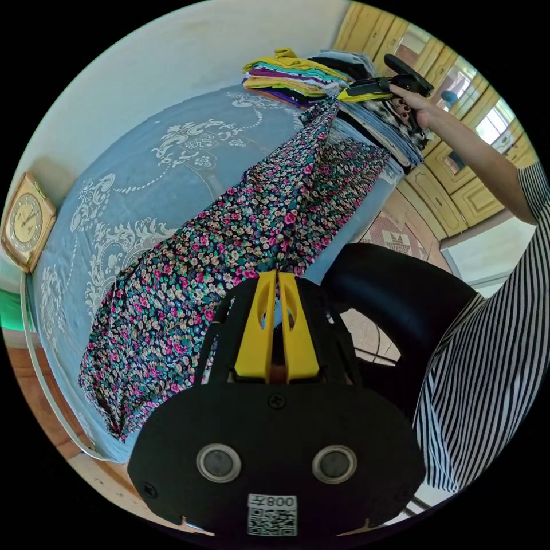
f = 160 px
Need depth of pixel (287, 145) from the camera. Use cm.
28.8 centimeters, roughly.
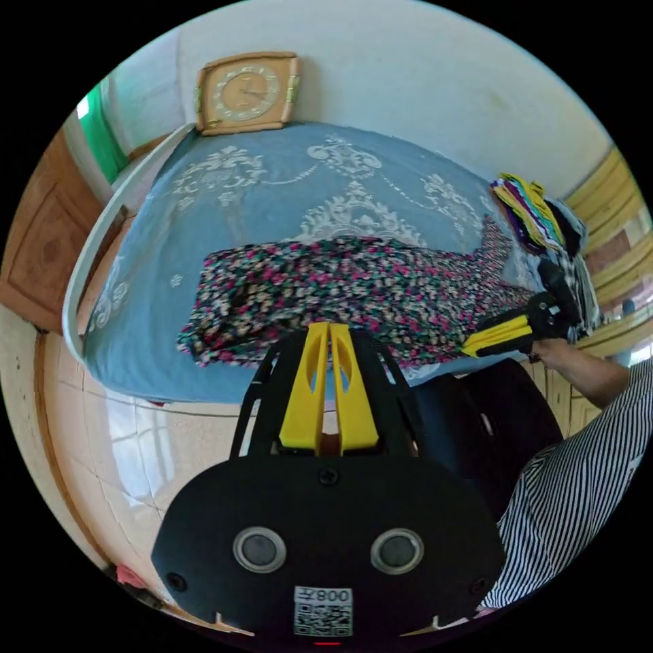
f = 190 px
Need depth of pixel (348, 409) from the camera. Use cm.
7.4 centimeters, roughly.
